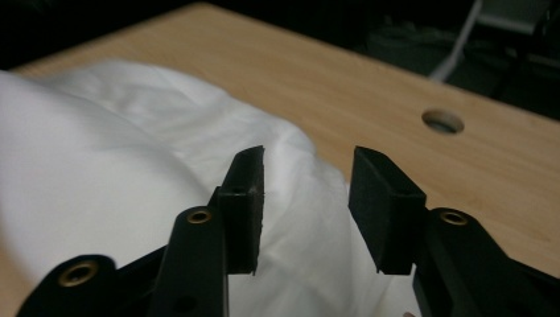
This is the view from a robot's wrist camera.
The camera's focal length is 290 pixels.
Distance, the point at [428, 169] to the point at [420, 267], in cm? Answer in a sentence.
Taking depth into account, the point at [428, 169] and the point at [420, 267] are 26 cm apart.
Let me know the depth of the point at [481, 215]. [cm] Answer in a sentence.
From the viewpoint of this photo, the point at [481, 215] is 26 cm away.
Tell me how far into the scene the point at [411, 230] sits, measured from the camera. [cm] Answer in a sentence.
The distance between the lens and the point at [411, 230] is 7 cm.
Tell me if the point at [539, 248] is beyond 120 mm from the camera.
Yes.
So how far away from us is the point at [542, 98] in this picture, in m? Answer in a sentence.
In camera coordinates, the point at [542, 98] has a depth of 1.44 m.
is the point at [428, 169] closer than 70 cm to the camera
Yes.
